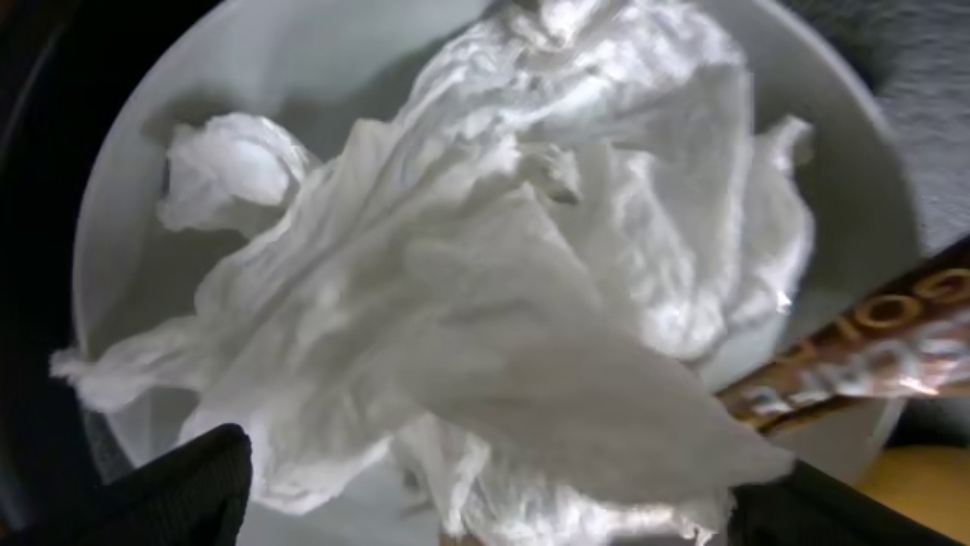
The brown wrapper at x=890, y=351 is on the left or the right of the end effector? Right.
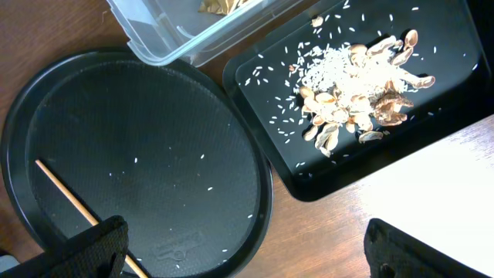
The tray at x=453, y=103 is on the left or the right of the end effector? Right.
